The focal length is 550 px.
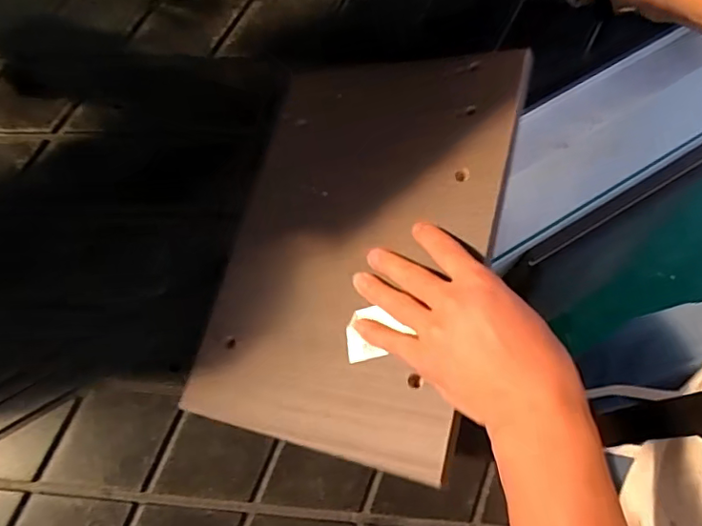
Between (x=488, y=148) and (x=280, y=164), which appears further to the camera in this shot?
(x=280, y=164)

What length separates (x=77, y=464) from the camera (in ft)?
1.596

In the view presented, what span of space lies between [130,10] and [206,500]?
517mm

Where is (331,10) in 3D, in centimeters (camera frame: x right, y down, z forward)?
(-2.2, -28.6, 62.4)

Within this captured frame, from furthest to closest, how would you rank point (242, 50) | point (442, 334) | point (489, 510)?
1. point (242, 50)
2. point (489, 510)
3. point (442, 334)

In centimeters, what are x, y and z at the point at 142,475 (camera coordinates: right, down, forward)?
(-18.0, 18.4, 48.3)

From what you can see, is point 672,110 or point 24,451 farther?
point 672,110

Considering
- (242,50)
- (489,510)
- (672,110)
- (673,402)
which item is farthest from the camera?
(672,110)

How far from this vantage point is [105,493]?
0.479 m

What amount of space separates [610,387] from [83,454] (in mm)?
536

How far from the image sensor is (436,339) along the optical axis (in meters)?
0.351

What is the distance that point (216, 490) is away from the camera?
478mm

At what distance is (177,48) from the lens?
59.5cm

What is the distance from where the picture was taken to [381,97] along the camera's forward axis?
527 millimetres

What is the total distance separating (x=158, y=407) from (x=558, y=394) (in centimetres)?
34.9

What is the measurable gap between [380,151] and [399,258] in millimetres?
128

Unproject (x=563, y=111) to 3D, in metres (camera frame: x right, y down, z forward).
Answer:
(0.244, -0.175, 0.626)

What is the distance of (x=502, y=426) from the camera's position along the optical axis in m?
0.320

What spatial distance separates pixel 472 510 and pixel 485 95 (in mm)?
350

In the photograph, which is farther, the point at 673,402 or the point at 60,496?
the point at 60,496

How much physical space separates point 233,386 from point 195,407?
0.043m

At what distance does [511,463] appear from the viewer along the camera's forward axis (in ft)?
1.014

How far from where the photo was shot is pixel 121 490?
1.571 ft
